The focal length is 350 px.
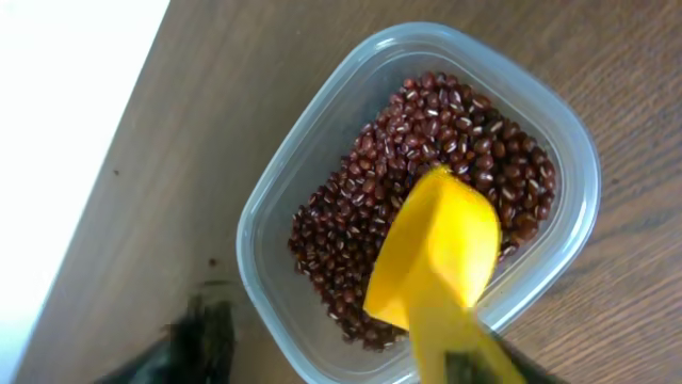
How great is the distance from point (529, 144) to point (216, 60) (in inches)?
11.18

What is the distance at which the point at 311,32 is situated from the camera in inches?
10.16

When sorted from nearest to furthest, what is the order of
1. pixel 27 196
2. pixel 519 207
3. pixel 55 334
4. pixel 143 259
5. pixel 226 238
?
pixel 519 207 → pixel 226 238 → pixel 143 259 → pixel 27 196 → pixel 55 334

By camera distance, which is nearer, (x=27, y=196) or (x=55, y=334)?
(x=27, y=196)

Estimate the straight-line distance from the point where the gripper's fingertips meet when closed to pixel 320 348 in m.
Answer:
0.09

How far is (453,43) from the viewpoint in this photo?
12.6 centimetres

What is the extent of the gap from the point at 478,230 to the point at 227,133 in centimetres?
25.1

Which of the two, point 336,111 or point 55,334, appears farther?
point 55,334

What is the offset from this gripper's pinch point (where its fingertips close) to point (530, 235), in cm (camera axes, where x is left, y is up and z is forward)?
(-7.6, 1.8, 4.1)

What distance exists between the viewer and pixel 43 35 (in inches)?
12.55

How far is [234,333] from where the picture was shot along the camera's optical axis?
307 millimetres

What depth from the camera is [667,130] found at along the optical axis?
0.15 m

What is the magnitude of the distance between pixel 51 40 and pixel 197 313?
295mm

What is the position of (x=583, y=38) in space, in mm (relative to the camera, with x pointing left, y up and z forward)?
(-118, 73, 164)

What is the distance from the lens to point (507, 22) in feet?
0.60

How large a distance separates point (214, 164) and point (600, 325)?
302mm

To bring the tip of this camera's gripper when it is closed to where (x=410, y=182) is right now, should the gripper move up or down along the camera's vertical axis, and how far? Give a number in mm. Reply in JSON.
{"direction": "up", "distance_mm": 39}

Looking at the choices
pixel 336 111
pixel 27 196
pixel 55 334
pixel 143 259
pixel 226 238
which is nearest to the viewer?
pixel 336 111

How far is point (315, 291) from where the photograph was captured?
0.20 meters

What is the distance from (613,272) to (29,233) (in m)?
0.63

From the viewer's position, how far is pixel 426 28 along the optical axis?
0.427 feet

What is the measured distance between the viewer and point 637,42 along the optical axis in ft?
0.50

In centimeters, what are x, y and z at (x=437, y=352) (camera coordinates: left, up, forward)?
(-2.5, -4.1, 8.8)

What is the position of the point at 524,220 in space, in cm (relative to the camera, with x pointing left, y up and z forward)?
(-7.5, -1.1, 13.8)

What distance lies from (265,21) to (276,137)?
98mm

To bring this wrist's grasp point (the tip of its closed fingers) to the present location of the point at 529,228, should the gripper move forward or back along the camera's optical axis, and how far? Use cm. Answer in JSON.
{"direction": "forward", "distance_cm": 4.1}

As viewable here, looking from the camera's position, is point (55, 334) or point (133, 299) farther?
point (55, 334)
